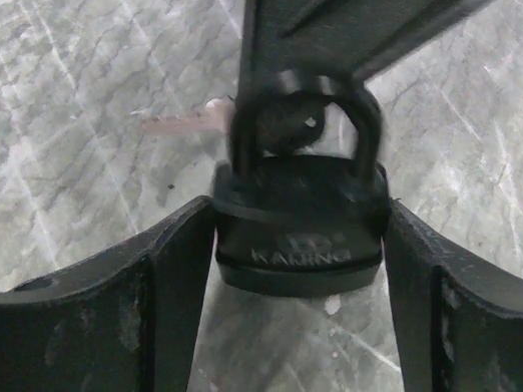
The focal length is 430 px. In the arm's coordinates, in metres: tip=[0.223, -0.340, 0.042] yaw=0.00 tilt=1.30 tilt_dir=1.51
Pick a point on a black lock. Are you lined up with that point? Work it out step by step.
Black lock: pixel (302, 204)
Spot straight below the gripper: (299, 204)
Offset right in the picture ~ -0.004 m
Offset up in the picture ~ -0.007 m
Picture right, in the arm's axes = (cos(yaw), sin(yaw)) = (cos(0.00), sin(0.00)) = (1.000, 0.000)
Picture up, in the arm's axes = (-sin(yaw), cos(yaw)) = (0.000, 1.000)
Move = offset right * picture right + offset up * picture up = -0.004 * (1.000, 0.000) + (-0.007) * (0.000, 1.000) = (-0.004, -0.007) m
Target = tip + move = (0.223, -0.340) + (-0.004, -0.007) = (0.219, -0.347) m
Length of the move = sqrt((-0.004)**2 + (-0.007)**2) = 0.008 m
Lined up (within 0.02 m)? 0.008 < 0.02, so yes
